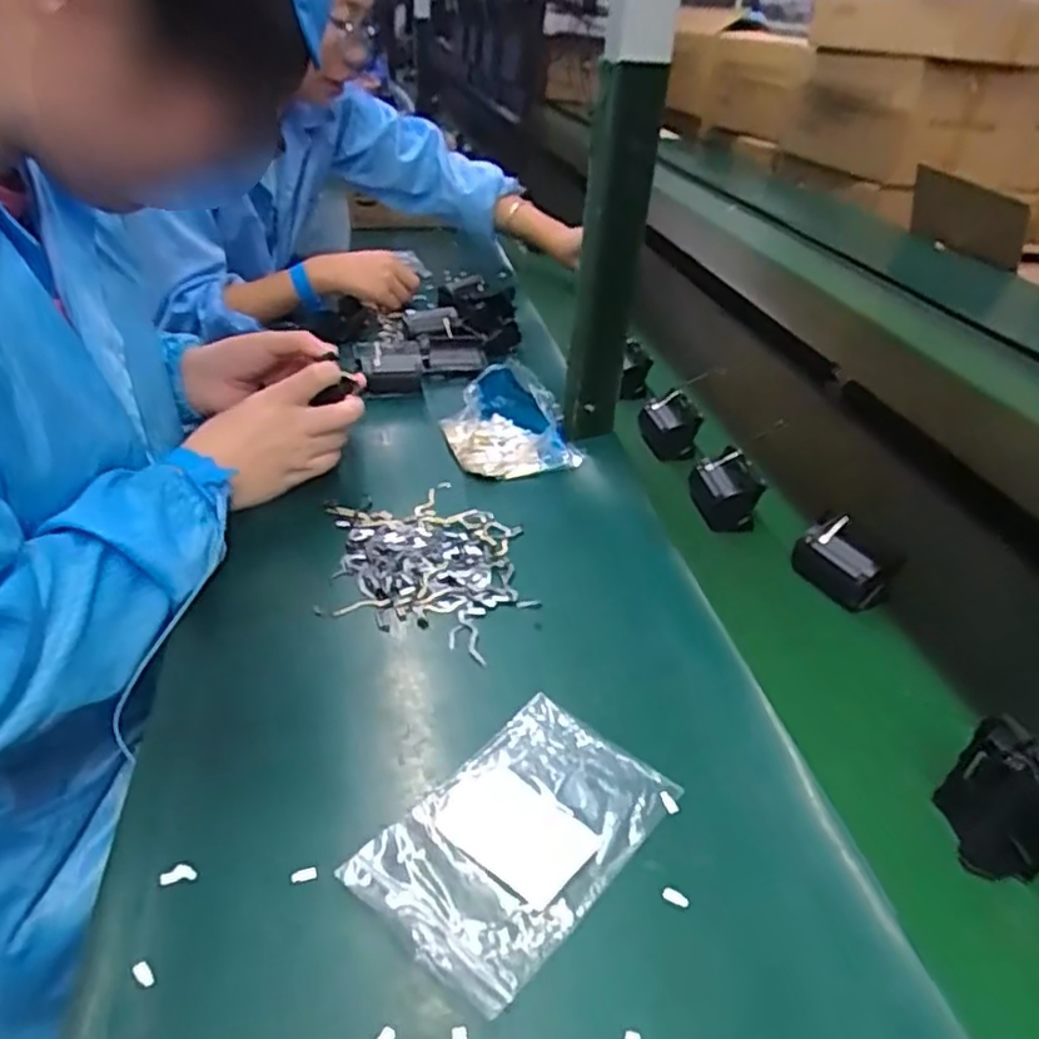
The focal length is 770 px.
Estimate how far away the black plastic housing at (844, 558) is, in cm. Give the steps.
Endpoints: (806, 531), (883, 597)
Physical span ≈ 7.5 cm
Apparent span = √((883 − 806)² + (597 − 531)²) = 101 px
Distance = focal length × physical span ÷ apparent span = 770 × 7.5 ÷ 101 = 57.2 cm
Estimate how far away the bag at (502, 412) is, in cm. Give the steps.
Endpoints: (490, 365), (544, 473)
Physical span ≈ 11.0 cm
Apparent span = √((544 − 490)² + (473 − 365)²) = 121 px
Distance = focal length × physical span ÷ apparent span = 770 × 11.0 ÷ 121 = 70.0 cm
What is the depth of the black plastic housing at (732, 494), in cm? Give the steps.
Endpoints: (727, 446), (727, 532)
Physical span ≈ 7.2 cm
Apparent span = 532 − 446 = 86 px
Distance = focal length × physical span ÷ apparent span = 770 × 7.2 ÷ 86 = 64.5 cm
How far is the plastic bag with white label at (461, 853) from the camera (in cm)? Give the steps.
Endpoints: (602, 737), (413, 957)
Physical span ≈ 14.5 cm
Apparent span = √((602 − 413)² + (957 − 737)²) = 290 px
Distance = focal length × physical span ÷ apparent span = 770 × 14.5 ÷ 290 = 38.5 cm
